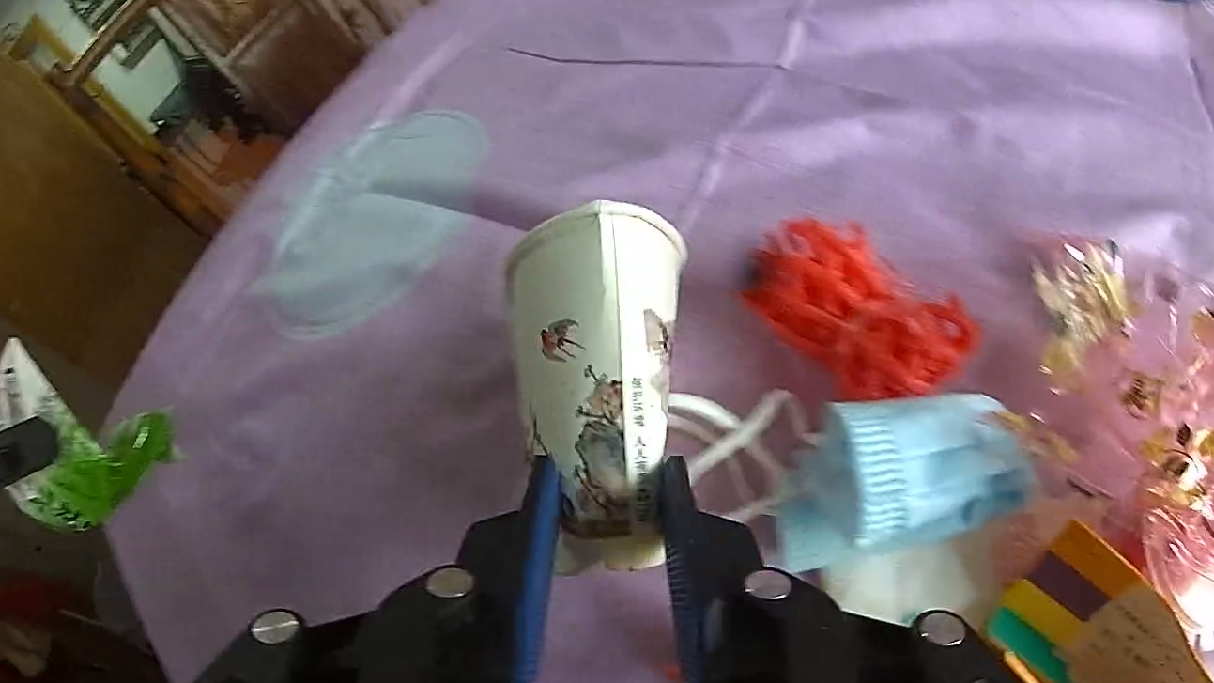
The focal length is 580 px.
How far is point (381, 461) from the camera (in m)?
0.220
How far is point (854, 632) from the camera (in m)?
0.070
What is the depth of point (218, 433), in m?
0.262
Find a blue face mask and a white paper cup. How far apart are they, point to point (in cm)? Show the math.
Blue face mask: pixel (919, 479), depth: about 12.8 cm
White paper cup: pixel (595, 329), depth: about 12.7 cm
Gap in the image plane: about 8.9 cm
Depth gap = 12.8 - 12.7 = 0.1 cm
Total distance = sqrt(gap in the image plane^2 + depth gap^2) = sqrt(8.9^2 + 0.1^2) = 8.9 cm
